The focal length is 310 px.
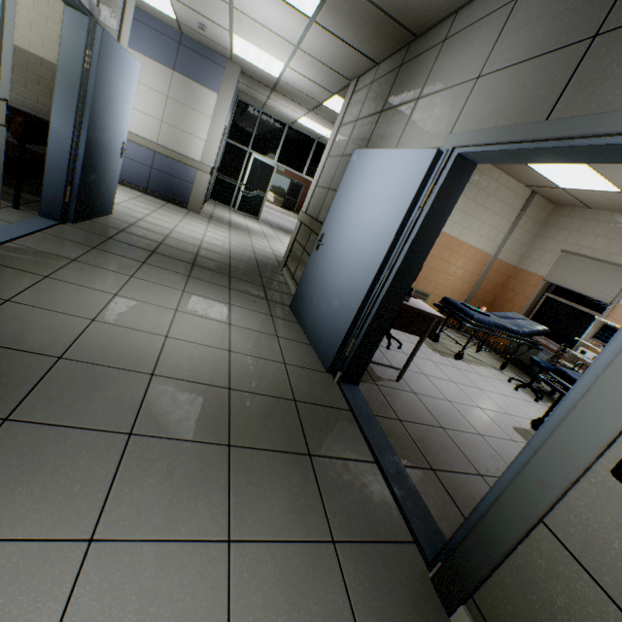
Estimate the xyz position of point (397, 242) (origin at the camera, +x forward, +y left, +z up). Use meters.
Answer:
(2.52, -0.70, 0.55)

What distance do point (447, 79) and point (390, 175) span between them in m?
0.87

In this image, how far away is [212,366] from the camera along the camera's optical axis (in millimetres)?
2320

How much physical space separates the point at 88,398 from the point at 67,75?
3.39 meters

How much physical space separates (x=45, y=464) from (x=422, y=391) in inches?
126

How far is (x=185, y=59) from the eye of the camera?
6445 mm

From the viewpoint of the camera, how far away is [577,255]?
5.87 meters

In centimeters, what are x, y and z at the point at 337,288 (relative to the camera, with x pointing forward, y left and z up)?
(308, -27, 23)

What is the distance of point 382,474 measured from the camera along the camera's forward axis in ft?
6.59

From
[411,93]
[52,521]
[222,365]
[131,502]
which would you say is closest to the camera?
[52,521]

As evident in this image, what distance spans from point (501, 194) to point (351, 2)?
4.69 m

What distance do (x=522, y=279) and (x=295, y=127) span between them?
8.24 meters

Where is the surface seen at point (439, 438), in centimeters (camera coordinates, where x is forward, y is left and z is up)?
(269, -112, -111)

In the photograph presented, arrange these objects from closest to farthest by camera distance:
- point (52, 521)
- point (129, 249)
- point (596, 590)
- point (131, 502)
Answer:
point (596, 590) < point (52, 521) < point (131, 502) < point (129, 249)

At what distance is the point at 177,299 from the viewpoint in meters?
3.08

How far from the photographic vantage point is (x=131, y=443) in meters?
1.51

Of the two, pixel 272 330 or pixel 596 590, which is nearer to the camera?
pixel 596 590

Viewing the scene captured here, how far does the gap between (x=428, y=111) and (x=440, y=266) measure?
4.37m

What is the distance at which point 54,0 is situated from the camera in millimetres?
3459

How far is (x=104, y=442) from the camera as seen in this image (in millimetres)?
1461

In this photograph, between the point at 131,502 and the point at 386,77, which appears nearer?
the point at 131,502

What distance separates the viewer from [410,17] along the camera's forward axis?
3.04 metres
